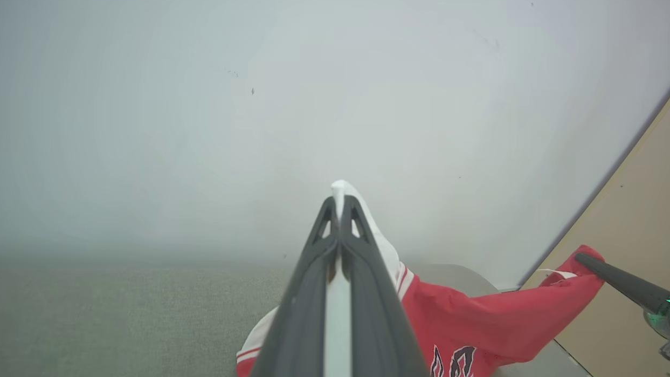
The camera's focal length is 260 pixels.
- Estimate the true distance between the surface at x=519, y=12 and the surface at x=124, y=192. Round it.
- 33 inches
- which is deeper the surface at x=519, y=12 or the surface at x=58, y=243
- The surface at x=519, y=12
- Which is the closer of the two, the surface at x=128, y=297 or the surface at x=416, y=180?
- The surface at x=128, y=297
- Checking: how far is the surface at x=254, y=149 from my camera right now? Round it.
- 18 inches
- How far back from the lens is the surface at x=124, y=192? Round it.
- 15 inches
